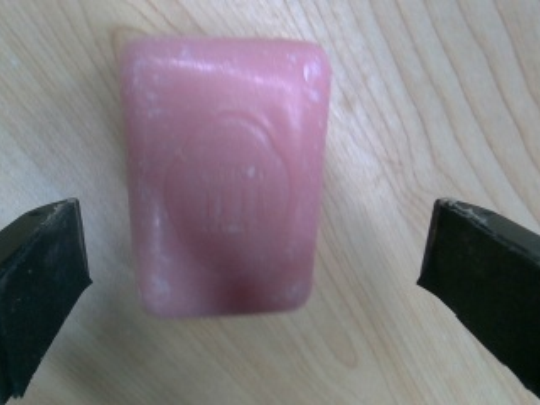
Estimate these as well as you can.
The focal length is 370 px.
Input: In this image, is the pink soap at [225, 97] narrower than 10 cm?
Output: Yep
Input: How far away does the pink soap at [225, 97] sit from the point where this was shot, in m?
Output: 0.080
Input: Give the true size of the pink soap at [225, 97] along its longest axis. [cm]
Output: 6.6
